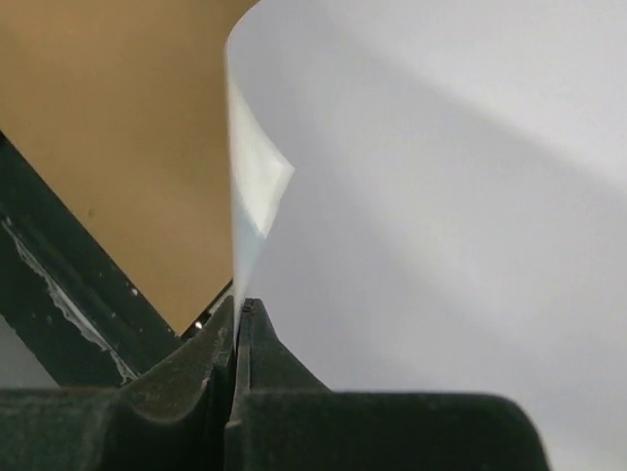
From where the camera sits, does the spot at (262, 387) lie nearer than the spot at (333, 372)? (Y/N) Y
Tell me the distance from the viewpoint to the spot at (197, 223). About 31 cm
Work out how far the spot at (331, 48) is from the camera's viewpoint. About 29 cm
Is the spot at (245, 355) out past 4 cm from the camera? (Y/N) Y
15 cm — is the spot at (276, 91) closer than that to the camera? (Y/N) N
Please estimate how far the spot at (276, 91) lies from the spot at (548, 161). About 15 cm
